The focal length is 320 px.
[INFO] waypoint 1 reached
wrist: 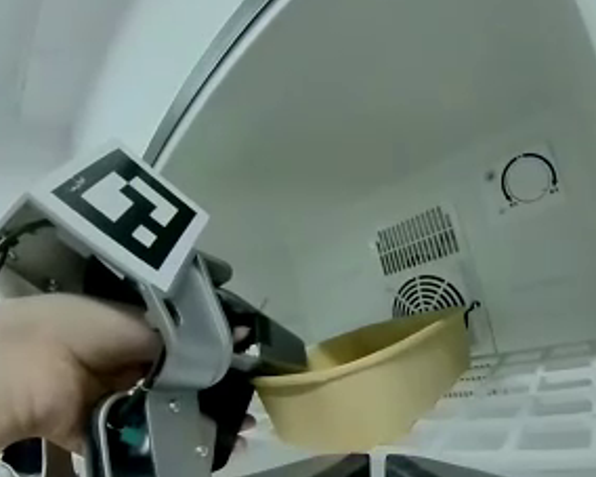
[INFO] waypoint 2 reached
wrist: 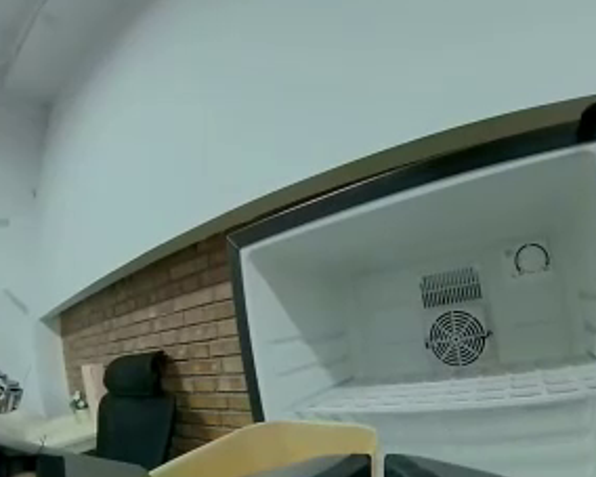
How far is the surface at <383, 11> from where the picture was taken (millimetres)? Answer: 671 millimeters
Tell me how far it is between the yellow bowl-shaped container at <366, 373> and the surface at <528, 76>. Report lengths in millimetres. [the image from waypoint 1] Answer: 203 millimeters
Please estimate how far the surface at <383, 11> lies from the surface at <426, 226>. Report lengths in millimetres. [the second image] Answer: 618 millimeters
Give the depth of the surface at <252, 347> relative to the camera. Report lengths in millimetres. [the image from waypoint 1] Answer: 176 millimeters
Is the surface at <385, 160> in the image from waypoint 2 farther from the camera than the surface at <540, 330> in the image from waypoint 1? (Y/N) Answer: Y
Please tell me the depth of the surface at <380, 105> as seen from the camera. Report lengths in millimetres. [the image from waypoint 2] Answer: 634 millimeters
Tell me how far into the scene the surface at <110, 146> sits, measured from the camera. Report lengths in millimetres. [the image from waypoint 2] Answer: 1434 millimeters
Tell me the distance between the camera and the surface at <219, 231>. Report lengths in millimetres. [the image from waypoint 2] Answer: 1087 millimeters
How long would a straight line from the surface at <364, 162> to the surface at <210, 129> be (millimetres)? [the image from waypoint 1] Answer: 132 millimeters
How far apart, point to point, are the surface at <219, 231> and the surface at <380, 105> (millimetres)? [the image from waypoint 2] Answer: 668 millimeters
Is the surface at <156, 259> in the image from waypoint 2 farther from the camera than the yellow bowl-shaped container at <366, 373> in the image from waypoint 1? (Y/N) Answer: Y
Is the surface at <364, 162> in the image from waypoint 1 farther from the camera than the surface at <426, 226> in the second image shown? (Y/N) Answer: N
